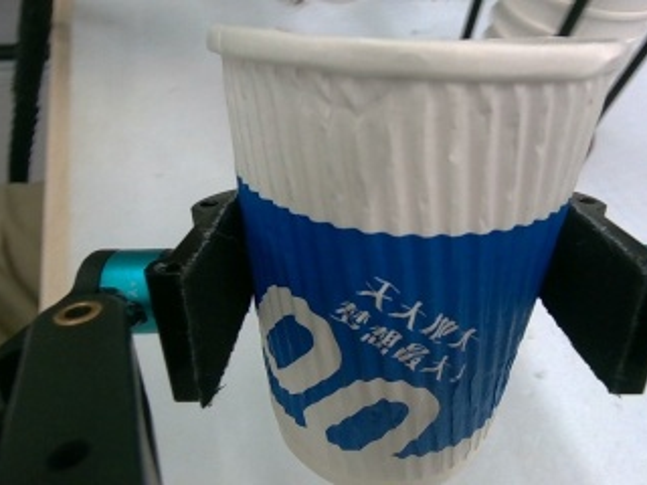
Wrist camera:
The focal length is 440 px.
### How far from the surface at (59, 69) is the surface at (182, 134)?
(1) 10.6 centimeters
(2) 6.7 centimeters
(1)

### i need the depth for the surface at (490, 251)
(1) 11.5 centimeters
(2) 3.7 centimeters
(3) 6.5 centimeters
(3)

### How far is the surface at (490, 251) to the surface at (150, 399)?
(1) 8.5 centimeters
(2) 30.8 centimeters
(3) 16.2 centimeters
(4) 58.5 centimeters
(3)

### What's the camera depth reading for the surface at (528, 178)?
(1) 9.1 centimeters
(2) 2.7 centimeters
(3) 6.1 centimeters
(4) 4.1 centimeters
(3)

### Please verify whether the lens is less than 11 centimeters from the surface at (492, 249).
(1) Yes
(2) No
(1)

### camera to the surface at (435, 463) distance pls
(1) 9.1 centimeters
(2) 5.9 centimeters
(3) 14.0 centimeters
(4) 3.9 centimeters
(1)

